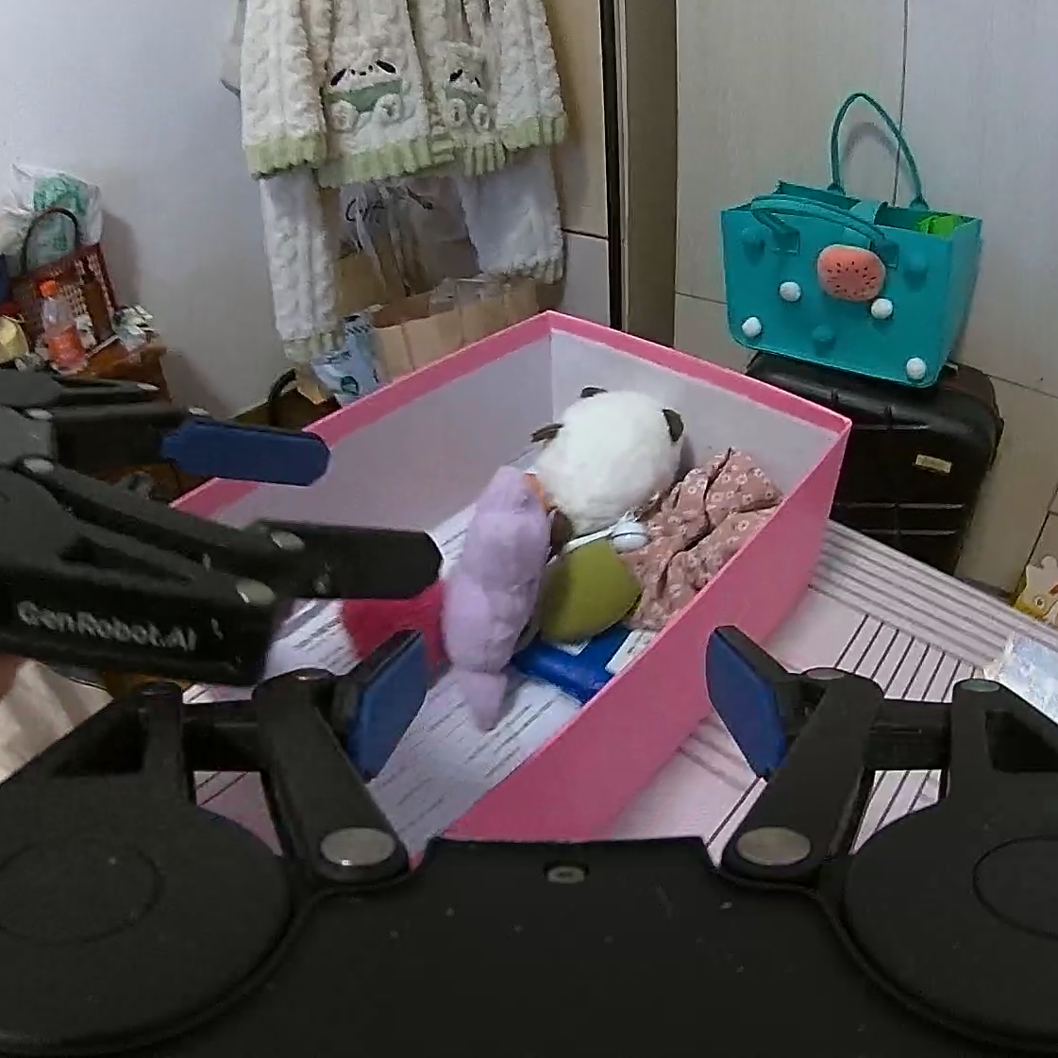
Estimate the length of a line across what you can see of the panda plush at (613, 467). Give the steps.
True size ≈ 7.4 cm
Edges: (541, 452), (675, 480)
Size in the image = √((675 − 541)² + (480 − 452)²) = 137 px
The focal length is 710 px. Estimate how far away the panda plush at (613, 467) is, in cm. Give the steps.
Depth = focal length × true size ÷ size in the image = 710 × 7.4 ÷ 137 = 38.4 cm
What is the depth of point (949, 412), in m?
0.79
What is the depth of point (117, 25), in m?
1.00
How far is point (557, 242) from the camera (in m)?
1.35
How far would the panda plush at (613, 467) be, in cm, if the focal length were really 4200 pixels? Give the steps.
Depth = focal length × true size ÷ size in the image = 4200 × 7.4 ÷ 137 = 226.9 cm
